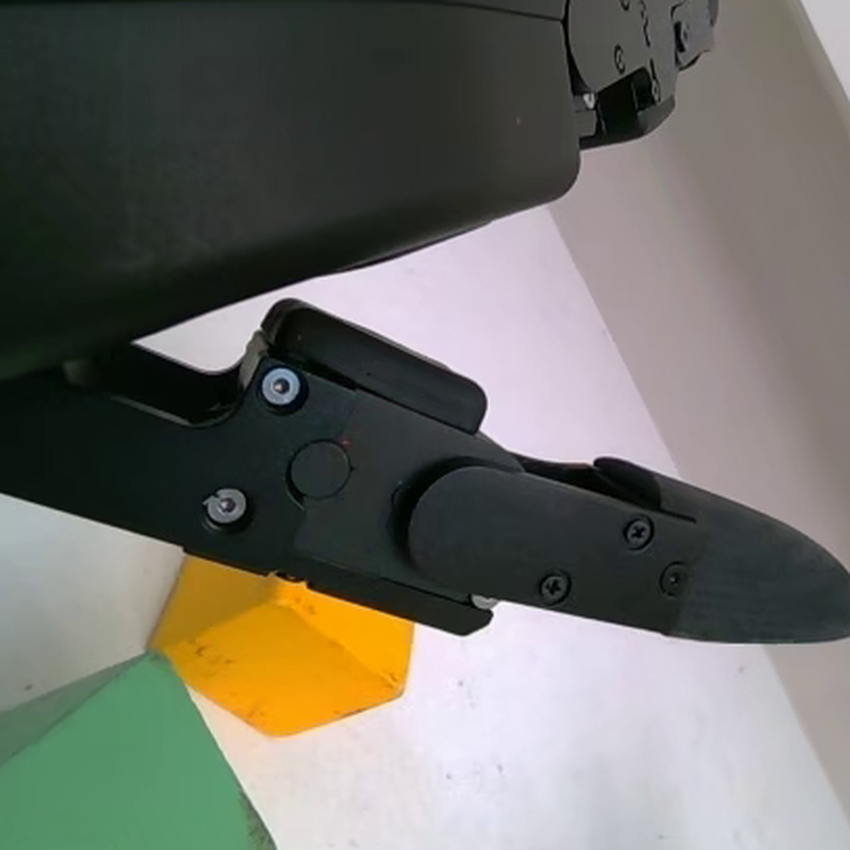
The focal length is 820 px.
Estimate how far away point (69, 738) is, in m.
0.125
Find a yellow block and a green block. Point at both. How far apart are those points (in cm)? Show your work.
Yellow block: pixel (286, 657), depth ~ 19.5 cm
Green block: pixel (101, 778), depth ~ 12.6 cm
Offset across the image ~ 1.2 cm
Depth offset = 19.5 - 12.6 = 6.9 cm
Straight-line distance = sqrt(offset across the image**2 + depth offset**2) = sqrt(1.2**2 + 6.9**2) = 7.0 cm
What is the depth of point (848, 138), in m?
0.529
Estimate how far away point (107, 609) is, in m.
0.196
